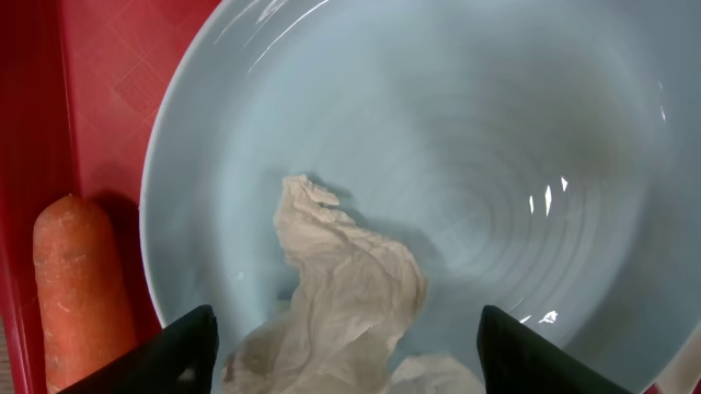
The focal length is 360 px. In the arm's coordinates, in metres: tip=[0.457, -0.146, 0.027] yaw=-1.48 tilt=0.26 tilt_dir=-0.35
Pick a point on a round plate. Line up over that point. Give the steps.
Round plate: pixel (490, 119)
Going straight down, the gripper lands at: (340, 287)
Offset right in the image ≈ 0.050 m
Offset up in the image ≈ 0.054 m
Image right, in the arm's axes = (cos(yaw), sin(yaw)) = (cos(-1.48), sin(-1.48)) = (0.091, -0.996)
Image up, in the arm's axes = (-sin(yaw), cos(yaw)) = (0.996, 0.091)
Move = offset right · image right + offset up · image up = 0.050 · (0.091, -0.996) + 0.054 · (0.996, 0.091) = (0.058, -0.045) m
New position = tip + move = (0.457, -0.146) + (0.058, -0.045) = (0.515, -0.191) m
Length of the move = √(0.058² + (-0.045)²) = 0.073 m
Lined up to begin with (within 0.02 m)? 0.073 ≥ 0.02, so no
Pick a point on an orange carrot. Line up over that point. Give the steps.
Orange carrot: pixel (83, 302)
Going straight down, the gripper lands at: (340, 287)
Offset right in the image ≈ -0.073 m
Offset up in the image ≈ 0.003 m
Image right, in the arm's axes = (cos(yaw), sin(yaw)) = (cos(-1.48), sin(-1.48)) = (0.091, -0.996)
Image up, in the arm's axes = (-sin(yaw), cos(yaw)) = (0.996, 0.091)
Move = offset right · image right + offset up · image up = -0.073 · (0.091, -0.996) + 0.003 · (0.996, 0.091) = (-0.004, 0.073) m
New position = tip + move = (0.457, -0.146) + (-0.004, 0.073) = (0.453, -0.073) m
Length of the move = √((-0.004)² + 0.073²) = 0.073 m
Lined up to begin with (within 0.02 m)? 0.073 ≥ 0.02, so no
